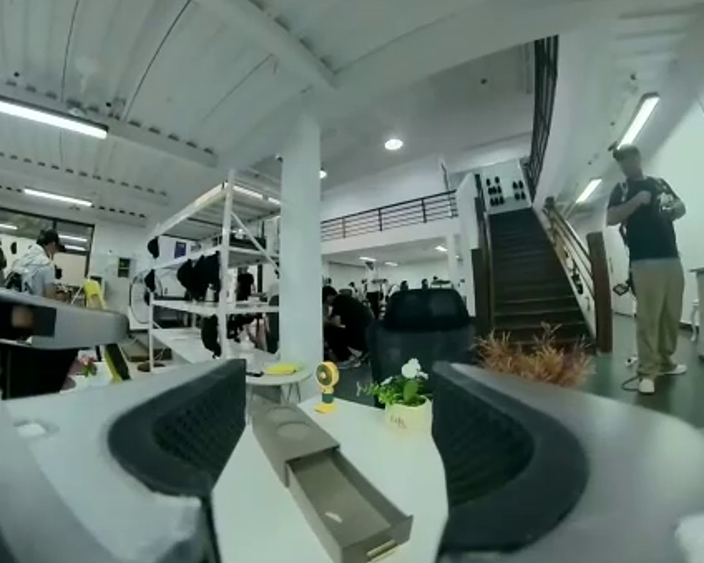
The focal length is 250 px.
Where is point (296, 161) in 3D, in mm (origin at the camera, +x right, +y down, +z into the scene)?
(-440, -950, 1816)

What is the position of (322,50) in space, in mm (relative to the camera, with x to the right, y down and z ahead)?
(-188, -1701, 1382)

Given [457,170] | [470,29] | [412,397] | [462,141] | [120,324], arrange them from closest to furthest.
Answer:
[120,324] < [412,397] < [470,29] < [462,141] < [457,170]

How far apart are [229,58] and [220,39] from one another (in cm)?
20.0

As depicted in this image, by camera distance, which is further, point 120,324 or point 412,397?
point 412,397

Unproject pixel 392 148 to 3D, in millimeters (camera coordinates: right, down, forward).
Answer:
(1193, -3664, 6339)

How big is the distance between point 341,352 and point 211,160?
2847 mm

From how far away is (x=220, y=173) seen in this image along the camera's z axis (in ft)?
8.939

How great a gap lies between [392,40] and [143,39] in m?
1.861

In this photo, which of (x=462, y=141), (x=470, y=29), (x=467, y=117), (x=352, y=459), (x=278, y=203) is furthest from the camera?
(x=462, y=141)

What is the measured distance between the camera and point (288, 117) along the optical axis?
1961mm

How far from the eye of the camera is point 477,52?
1163 mm

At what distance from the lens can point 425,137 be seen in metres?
5.955

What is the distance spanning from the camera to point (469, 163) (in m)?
6.818

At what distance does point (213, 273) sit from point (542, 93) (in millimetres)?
4692

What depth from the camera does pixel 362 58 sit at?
1.491 metres

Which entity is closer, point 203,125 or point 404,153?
point 203,125

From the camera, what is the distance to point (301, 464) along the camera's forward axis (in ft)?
1.458

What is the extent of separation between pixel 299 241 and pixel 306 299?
429mm

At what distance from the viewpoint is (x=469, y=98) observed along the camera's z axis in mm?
4715

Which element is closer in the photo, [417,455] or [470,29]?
[417,455]

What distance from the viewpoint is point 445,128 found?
18.663 ft

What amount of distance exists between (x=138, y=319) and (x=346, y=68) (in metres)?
5.752
